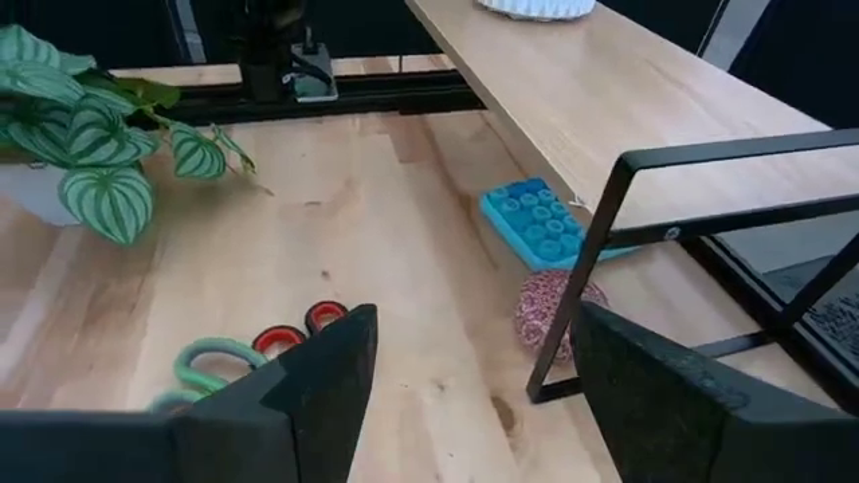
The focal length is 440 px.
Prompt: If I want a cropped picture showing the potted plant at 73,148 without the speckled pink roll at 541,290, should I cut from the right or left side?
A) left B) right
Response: B

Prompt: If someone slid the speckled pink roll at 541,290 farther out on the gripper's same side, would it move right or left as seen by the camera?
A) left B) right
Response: B

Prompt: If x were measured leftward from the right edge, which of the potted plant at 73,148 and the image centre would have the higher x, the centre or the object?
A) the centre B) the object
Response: B

